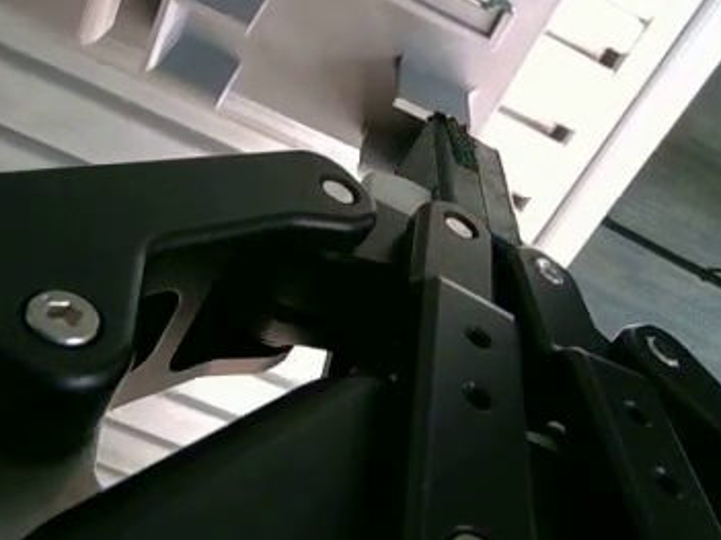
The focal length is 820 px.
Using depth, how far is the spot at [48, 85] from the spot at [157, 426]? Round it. 21 cm
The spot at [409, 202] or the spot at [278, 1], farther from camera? the spot at [278, 1]
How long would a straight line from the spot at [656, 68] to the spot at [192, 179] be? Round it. 29 cm
